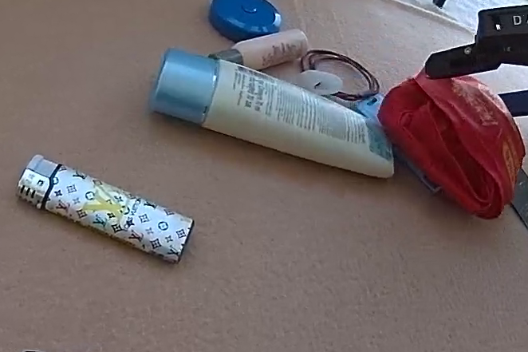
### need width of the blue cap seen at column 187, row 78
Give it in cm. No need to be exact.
3

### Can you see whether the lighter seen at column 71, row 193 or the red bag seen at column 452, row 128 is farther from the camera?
red bag

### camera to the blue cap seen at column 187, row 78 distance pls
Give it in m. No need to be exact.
0.24

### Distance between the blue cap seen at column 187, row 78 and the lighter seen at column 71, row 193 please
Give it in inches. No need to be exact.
3

